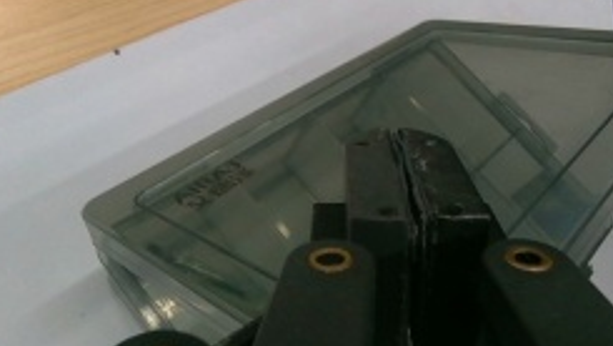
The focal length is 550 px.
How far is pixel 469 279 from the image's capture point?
0.079m

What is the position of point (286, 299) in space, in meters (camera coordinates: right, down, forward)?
(-0.002, 0.015, 0.067)

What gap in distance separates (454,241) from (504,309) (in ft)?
0.054

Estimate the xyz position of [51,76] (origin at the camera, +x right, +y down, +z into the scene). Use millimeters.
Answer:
(-115, -44, 251)

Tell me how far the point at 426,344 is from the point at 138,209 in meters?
0.137

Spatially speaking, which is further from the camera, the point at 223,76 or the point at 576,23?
the point at 576,23

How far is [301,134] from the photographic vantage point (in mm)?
231

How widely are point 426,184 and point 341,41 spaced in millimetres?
247

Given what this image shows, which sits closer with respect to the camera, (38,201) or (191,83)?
(38,201)

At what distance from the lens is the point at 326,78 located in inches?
10.07

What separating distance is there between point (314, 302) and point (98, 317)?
0.165 metres

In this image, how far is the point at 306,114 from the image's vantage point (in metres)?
0.240

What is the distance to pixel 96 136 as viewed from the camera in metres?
0.243

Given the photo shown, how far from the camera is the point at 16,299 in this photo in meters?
0.202

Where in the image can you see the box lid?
(221, 194)

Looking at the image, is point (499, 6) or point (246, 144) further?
point (499, 6)

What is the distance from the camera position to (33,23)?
28.7 centimetres

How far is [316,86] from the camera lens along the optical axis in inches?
9.91
